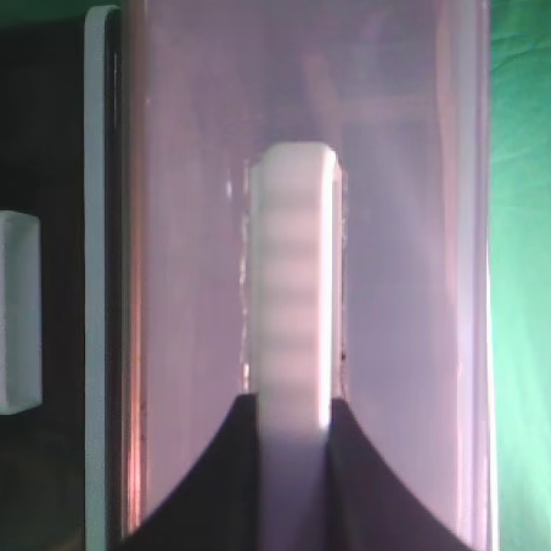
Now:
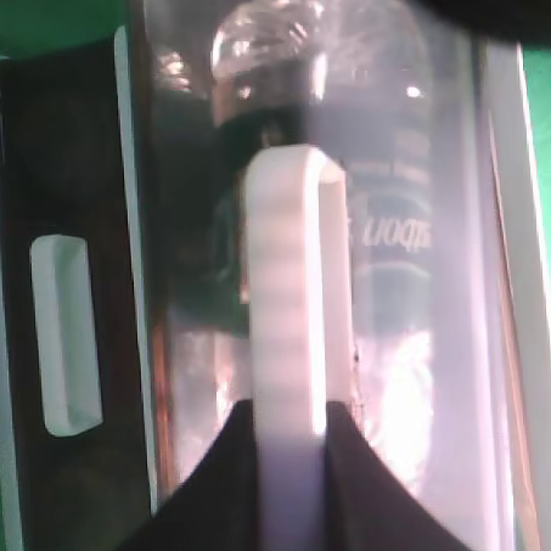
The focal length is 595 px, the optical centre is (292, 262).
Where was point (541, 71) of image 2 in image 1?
[507, 94]
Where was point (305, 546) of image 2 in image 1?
moved
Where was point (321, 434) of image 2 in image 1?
moved
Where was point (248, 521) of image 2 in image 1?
on the gripper
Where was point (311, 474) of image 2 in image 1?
moved
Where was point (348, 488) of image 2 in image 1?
on the gripper
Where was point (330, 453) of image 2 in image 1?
on the gripper
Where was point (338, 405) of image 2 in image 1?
on the gripper
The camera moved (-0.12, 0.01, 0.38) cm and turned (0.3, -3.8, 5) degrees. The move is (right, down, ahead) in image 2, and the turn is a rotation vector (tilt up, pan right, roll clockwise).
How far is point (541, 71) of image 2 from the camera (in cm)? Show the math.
Same point in image 1: (507, 94)
Lens distortion: small
Without the rotation = (507, 94) rotated by (-0.3, 3.8, -5) degrees = (536, 73)
Parallax in x = 536 - 541 = -5 px, too small to triangulate
Depth ≈ 43.8 cm
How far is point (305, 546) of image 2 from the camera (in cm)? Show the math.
Same point in image 1: it moved, so can't triangulate
Depth ≈ 9.5 cm
